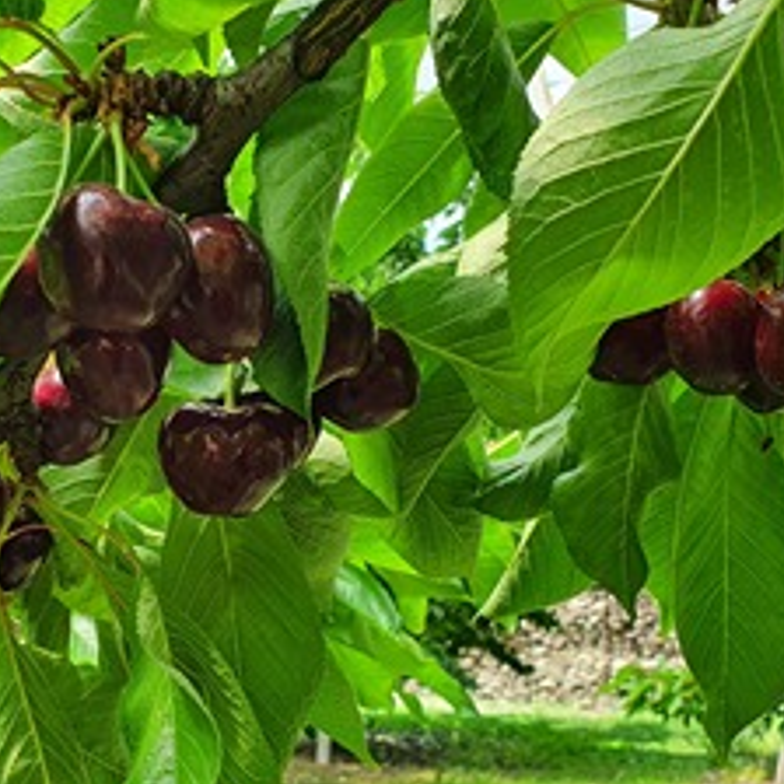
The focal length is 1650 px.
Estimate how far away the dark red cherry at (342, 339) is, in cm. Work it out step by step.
Endpoints: (340, 288), (326, 386)
Physical size ≈ 2.9 cm
Size in pixels = √((340 - 326)² + (386 - 288)²) = 99 px
Distance from the camera = focal length · physical size / size in pixels = 1650 · 2.9 / 99 = 48.3 cm
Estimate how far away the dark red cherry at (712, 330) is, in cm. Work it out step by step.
Endpoints: (721, 279), (720, 396)
Physical size ≈ 3.6 cm
Size in pixels = √((721 - 720)² + (396 - 279)²) = 117 px
Distance from the camera = focal length · physical size / size in pixels = 1650 · 3.6 / 117 = 50.8 cm
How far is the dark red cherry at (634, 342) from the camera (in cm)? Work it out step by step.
Endpoints: (589, 365), (670, 364)
Physical size ≈ 2.7 cm
Size in pixels = √((670 - 589)² + (365 - 364)²) = 81 px
Distance from the camera = focal length · physical size / size in pixels = 1650 · 2.7 / 81 = 55.0 cm
